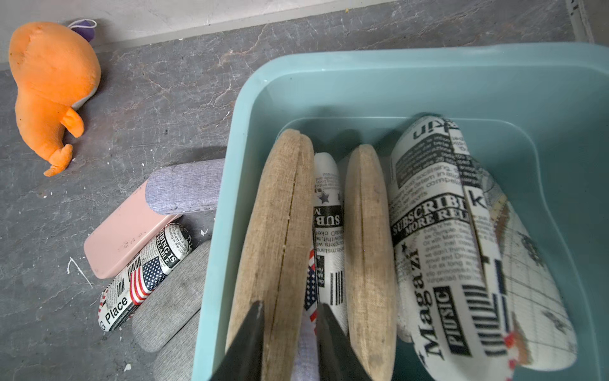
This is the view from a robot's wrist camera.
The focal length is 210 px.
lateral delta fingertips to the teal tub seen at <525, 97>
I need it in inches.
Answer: The sideways correction needed to align the end effector with the teal tub seen at <525, 97> is 5.8 in right.
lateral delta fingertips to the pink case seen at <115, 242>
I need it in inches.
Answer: The sideways correction needed to align the end effector with the pink case seen at <115, 242> is 10.2 in left.
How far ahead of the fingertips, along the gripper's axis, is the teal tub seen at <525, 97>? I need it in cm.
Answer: Ignoring sideways offset, the teal tub seen at <525, 97> is ahead of the fingertips along the gripper's pointing direction by 8.5 cm.
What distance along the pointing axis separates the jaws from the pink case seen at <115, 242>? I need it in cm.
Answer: The fingertips would draw level with the pink case seen at <115, 242> after a forward move of 18.1 cm.
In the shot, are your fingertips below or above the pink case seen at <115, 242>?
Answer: In the shot, the fingertips are below the pink case seen at <115, 242>.
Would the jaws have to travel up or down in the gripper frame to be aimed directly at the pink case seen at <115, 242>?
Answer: In the end effector's frame, the vertical direction toward the pink case seen at <115, 242> is down.
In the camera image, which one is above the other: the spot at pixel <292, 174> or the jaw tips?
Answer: In the camera image, the spot at pixel <292, 174> is above the jaw tips.
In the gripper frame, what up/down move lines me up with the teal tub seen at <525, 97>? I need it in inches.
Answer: The gripper's vertical error to the teal tub seen at <525, 97>, expressed in its own frame, is 3.0 in up.
